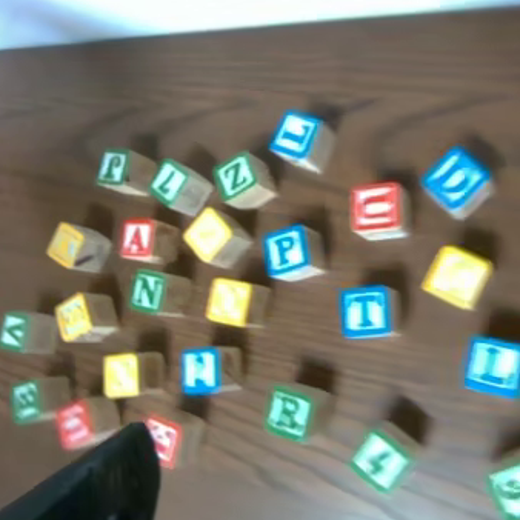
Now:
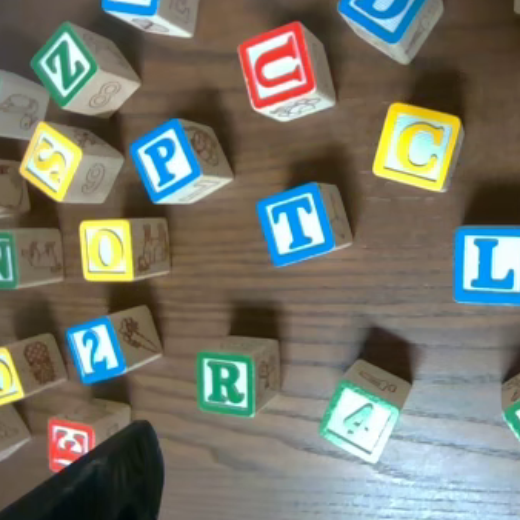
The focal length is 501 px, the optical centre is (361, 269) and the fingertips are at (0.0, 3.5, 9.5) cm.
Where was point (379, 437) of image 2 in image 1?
[394, 480]
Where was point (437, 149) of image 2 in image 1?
[471, 281]
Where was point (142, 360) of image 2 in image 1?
[228, 387]
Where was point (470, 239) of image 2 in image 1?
[482, 346]
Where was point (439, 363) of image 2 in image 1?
[445, 435]
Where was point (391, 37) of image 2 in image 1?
[453, 204]
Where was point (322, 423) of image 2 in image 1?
[351, 461]
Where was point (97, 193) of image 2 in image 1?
[226, 260]
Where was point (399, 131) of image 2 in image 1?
[447, 263]
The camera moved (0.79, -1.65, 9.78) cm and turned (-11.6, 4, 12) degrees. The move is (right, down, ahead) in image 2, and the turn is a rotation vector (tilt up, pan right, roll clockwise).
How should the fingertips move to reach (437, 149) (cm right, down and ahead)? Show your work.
In image 1: (471, 281)
Lens distortion: small, but the point shifts too little to triangulate reliably
Estimated depth ≈ 19.7 cm
Right of the camera = (x - centre x) × depth / focal length = (437 - 361) × 19.7 / 501 = 3.0 cm
Down from the camera = (y - centre y) × depth / focal length = (149 - 269) × 19.7 / 501 = -4.7 cm
From the fingertips = (right, down, depth) - fingertips = (3.0, -4.7, 19.7) - (0.0, 3.5, 9.5) = (3.0, -8.2, 10.2) cm
Would closing now pinch that exact spot? no
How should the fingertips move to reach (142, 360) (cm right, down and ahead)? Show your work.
In image 1: (228, 387)
Lens distortion: small
Without the rotation = (228, 387) rotated by (11.6, -4, -12) degrees = (212, 314)
Disparity in x = 212 - 142 = 70 px
Pixels from centre = 212 - 361 = -149 px
Depth = (focal length × move right - pixels from centre × move ahead) / disparity = (501 × 0.79 - (-149) × 9.78) / 70 = (395.79 - (-1457.22)) / 70 = 1853.01 / 70 = 26.5 cm
Right of the camera = (x - centre x) × depth / focal length = (142 - 361) × 26.5 / 501 = -11.6 cm
Down from the camera = (y - centre y) × depth / focal length = (360 - 269) × 26.5 / 501 = 4.8 cm
From the fingertips = (right, down, depth) - fingertips = (-11.6, 4.8, 26.5) - (0.0, 3.5, 9.5) = (-11.6, 1.3, 17.0) cm
Would closing now pinch that exact spot? no
